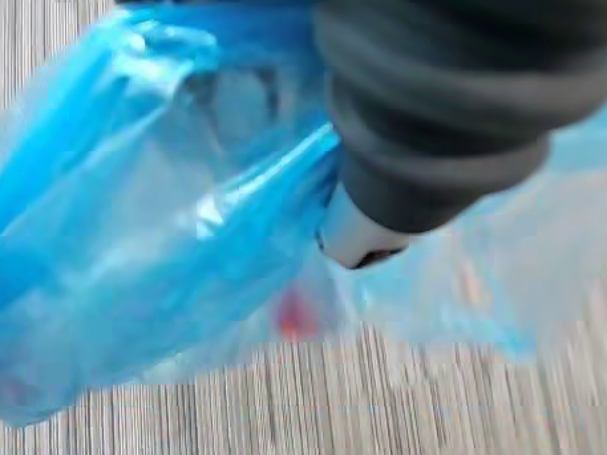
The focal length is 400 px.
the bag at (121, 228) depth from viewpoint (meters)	0.095
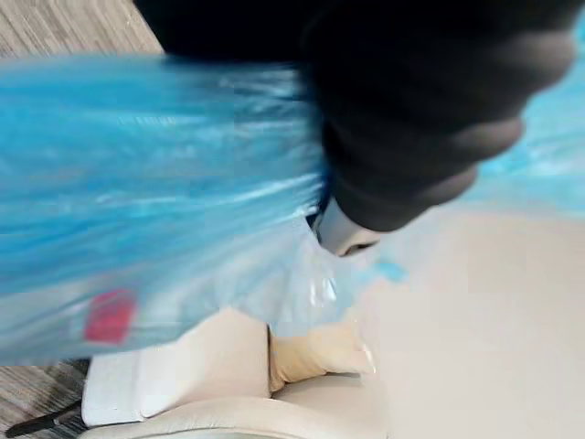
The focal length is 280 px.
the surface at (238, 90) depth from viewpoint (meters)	0.066
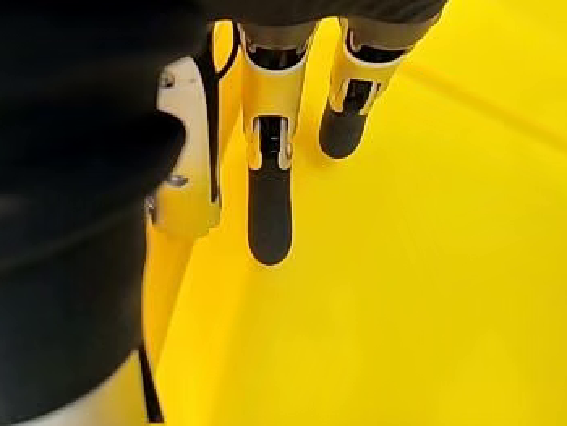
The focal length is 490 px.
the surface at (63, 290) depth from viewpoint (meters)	0.055
